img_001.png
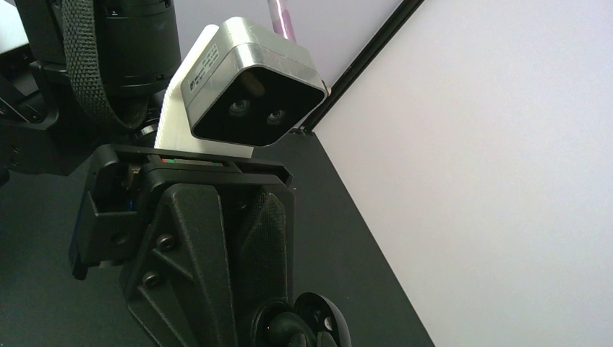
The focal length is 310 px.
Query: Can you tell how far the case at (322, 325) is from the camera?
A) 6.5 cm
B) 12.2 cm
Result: B) 12.2 cm
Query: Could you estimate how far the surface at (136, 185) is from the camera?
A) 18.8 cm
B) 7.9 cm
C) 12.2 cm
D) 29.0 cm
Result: C) 12.2 cm
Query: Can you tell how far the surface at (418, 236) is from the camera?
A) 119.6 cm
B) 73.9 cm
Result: B) 73.9 cm
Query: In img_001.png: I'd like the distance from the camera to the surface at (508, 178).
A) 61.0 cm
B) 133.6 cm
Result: A) 61.0 cm
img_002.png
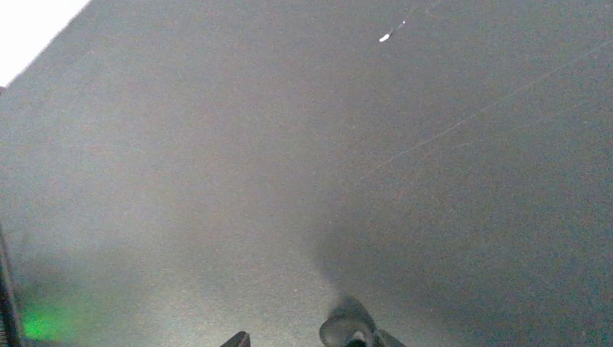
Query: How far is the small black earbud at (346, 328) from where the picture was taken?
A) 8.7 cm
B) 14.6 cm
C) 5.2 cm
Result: B) 14.6 cm
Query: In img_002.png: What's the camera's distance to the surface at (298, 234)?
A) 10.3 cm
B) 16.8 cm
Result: B) 16.8 cm
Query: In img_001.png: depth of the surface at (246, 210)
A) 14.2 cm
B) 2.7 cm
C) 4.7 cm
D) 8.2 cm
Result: A) 14.2 cm
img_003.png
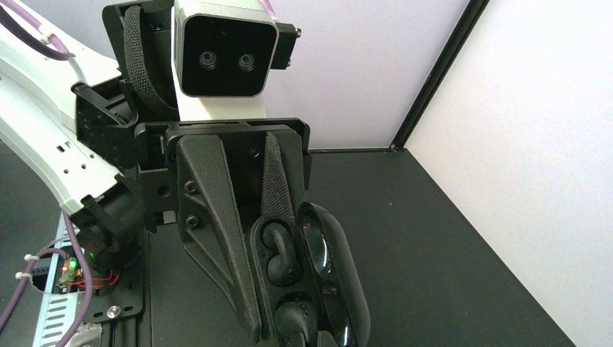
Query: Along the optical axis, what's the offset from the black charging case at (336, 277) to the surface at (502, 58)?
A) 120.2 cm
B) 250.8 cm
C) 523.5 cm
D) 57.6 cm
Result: D) 57.6 cm
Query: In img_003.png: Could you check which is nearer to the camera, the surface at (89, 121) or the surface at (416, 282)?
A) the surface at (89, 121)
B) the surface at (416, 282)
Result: A) the surface at (89, 121)
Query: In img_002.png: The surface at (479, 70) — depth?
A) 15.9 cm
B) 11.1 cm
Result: A) 15.9 cm
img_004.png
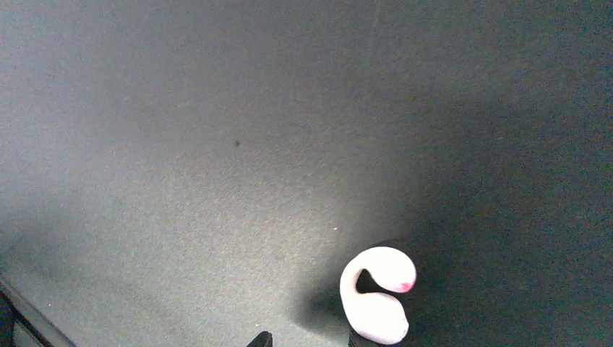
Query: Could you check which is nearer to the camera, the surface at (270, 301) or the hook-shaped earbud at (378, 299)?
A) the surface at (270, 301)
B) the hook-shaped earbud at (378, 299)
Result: B) the hook-shaped earbud at (378, 299)
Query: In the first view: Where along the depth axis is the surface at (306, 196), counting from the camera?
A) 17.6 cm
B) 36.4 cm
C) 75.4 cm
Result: C) 75.4 cm
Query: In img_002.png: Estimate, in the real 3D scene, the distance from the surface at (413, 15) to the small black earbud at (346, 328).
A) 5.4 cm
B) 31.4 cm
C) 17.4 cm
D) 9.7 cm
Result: C) 17.4 cm
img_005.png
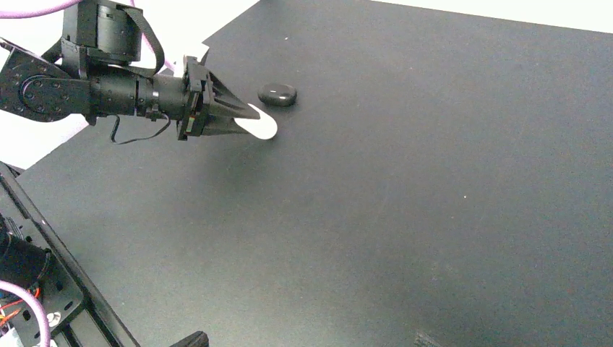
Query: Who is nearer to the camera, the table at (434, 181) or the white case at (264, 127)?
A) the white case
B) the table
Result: B) the table
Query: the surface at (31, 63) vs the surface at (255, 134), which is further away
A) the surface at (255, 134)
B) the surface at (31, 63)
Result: A) the surface at (255, 134)
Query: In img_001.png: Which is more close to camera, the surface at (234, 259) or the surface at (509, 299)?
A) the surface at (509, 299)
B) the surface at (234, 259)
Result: B) the surface at (234, 259)
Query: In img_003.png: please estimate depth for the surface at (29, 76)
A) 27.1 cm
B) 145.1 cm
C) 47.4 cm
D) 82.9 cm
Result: A) 27.1 cm
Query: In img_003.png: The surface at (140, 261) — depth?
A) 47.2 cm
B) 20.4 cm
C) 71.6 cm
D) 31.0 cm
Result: A) 47.2 cm
